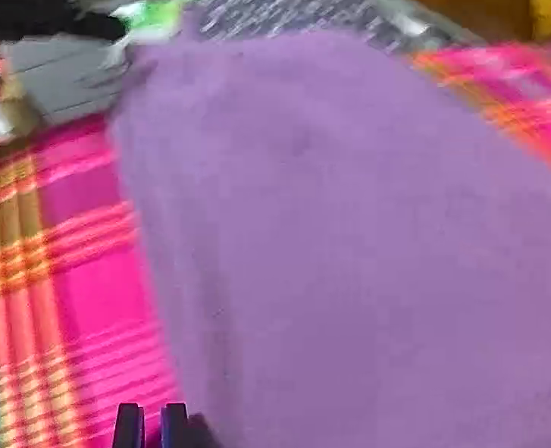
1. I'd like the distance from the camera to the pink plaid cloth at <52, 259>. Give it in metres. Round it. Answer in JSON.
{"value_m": 0.16}
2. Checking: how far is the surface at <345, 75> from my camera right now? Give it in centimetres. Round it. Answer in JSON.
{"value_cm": 24}
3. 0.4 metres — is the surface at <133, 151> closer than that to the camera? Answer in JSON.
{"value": true}
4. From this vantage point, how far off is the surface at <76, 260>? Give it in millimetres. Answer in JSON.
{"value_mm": 165}
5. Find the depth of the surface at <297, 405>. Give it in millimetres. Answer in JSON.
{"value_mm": 122}
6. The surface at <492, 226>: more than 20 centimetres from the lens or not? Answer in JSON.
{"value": false}
